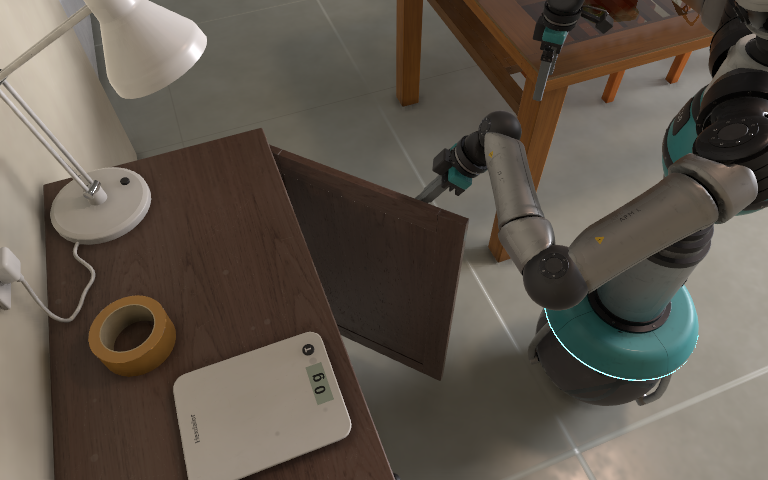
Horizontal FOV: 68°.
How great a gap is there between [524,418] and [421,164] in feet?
3.324

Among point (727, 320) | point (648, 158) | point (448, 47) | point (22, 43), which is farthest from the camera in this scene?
point (448, 47)

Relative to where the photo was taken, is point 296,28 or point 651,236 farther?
point 296,28

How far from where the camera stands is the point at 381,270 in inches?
50.99

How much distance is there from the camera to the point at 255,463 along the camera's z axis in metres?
0.747

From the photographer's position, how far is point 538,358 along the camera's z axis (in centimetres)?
158.6

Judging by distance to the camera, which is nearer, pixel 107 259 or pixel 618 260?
pixel 618 260

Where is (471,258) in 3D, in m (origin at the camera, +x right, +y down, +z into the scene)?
(0.294, 0.062, 1.927)

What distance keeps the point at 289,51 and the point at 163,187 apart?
1741 mm

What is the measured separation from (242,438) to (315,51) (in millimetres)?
2175

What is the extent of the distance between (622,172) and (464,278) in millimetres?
784

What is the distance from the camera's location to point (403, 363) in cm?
162.0

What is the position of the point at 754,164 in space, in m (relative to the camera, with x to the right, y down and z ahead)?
(0.467, -0.095, 0.723)

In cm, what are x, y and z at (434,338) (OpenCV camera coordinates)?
(12.5, 24.3, 141.5)

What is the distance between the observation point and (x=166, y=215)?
102.1cm

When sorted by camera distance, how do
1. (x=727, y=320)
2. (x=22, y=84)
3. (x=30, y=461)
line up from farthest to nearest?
(x=727, y=320), (x=22, y=84), (x=30, y=461)

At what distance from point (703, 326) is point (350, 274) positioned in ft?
3.758

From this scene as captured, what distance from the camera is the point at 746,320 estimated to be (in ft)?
5.820

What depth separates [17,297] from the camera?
0.824 meters

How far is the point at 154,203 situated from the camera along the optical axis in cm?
103.8

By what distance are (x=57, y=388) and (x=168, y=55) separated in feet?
1.662

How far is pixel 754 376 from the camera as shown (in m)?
1.665

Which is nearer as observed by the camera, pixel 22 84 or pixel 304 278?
pixel 304 278
